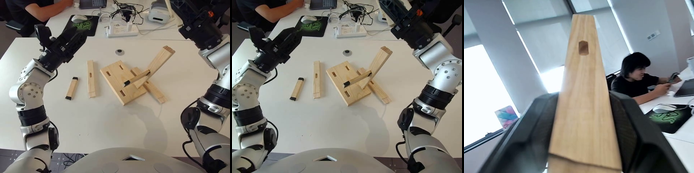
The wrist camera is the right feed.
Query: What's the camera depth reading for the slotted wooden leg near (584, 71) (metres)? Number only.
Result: 0.09
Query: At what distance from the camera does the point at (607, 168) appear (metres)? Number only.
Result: 0.06
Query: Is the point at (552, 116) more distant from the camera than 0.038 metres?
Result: Yes
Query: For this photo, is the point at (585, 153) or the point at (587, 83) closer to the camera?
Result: point at (585, 153)
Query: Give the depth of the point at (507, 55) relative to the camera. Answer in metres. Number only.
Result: 1.44
